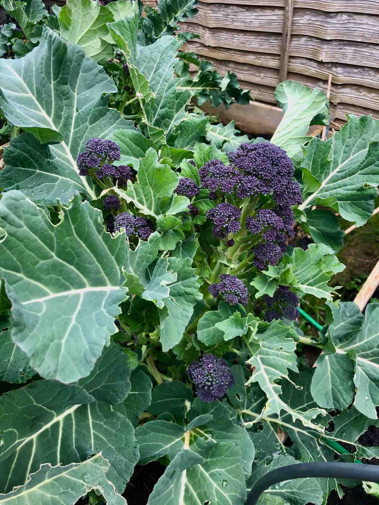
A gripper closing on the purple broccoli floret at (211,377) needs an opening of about six centimetres.
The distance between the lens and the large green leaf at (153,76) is eighty-three centimetres.
